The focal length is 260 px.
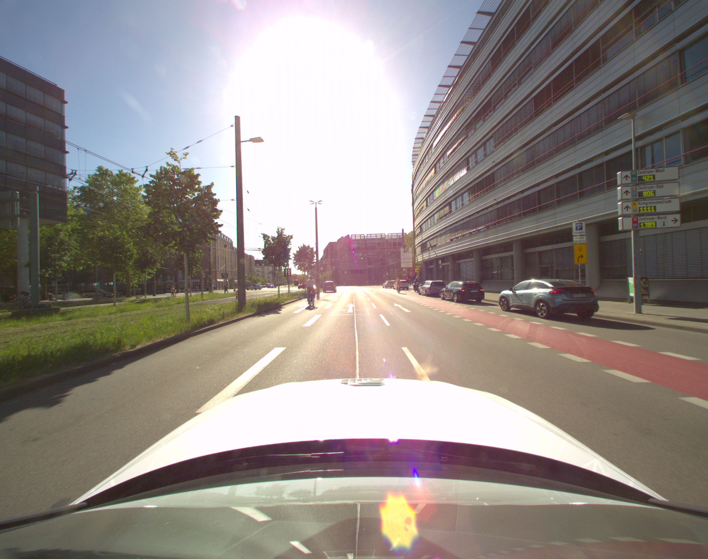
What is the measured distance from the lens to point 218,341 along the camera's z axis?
6824 millimetres

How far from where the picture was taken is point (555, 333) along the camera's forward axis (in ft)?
23.7

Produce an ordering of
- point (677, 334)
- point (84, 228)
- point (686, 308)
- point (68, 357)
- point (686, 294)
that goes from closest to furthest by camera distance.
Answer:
1. point (68, 357)
2. point (677, 334)
3. point (686, 308)
4. point (686, 294)
5. point (84, 228)

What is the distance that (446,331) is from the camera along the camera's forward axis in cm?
784

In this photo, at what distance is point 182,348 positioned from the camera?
619cm

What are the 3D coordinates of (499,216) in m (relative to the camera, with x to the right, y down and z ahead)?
(12.01, -5.20, 22.55)

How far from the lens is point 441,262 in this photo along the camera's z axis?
38.8 m

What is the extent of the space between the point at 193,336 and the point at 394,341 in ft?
18.6

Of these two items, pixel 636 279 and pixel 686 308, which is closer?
pixel 686 308

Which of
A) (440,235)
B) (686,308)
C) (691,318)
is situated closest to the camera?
(691,318)

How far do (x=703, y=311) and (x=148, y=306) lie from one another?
30343mm

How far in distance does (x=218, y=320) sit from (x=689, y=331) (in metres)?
14.1

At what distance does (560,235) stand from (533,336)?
603 inches

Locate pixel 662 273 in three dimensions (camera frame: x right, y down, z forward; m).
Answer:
(14.46, -0.23, 12.62)

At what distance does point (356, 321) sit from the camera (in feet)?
33.2

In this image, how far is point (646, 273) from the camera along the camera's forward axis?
13.2m

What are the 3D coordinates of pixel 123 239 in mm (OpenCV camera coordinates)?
(-17948, -2875, 20230)

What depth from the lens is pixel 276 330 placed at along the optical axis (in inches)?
321

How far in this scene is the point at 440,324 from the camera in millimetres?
9158

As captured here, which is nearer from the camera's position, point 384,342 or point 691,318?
point 384,342

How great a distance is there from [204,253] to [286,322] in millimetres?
3788

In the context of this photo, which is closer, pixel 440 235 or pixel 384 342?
pixel 384 342

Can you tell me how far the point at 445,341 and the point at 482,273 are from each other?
77.6 feet
